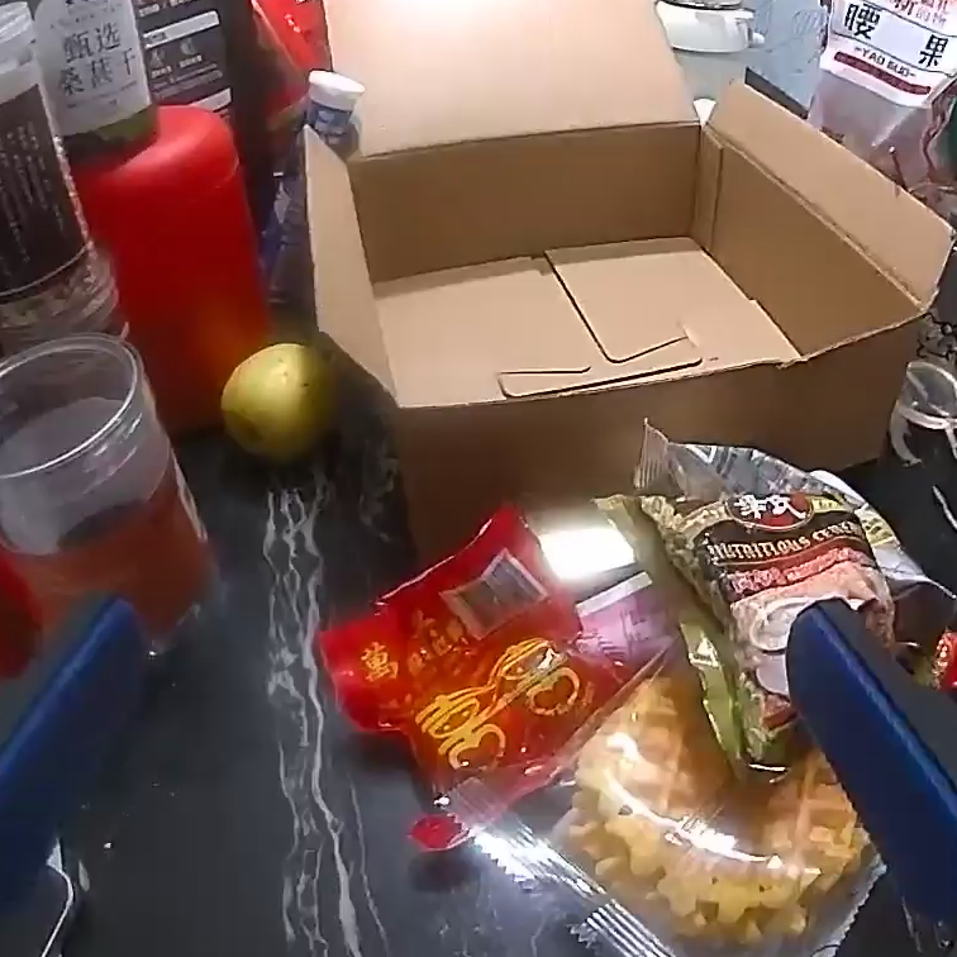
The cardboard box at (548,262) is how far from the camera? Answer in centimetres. 50.6 centimetres
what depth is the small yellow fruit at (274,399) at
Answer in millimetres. 347 millimetres
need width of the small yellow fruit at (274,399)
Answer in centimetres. 5.3 centimetres
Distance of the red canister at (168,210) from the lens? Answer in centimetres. 32.2 centimetres
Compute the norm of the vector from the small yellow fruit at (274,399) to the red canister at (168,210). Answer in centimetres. 9.8 centimetres
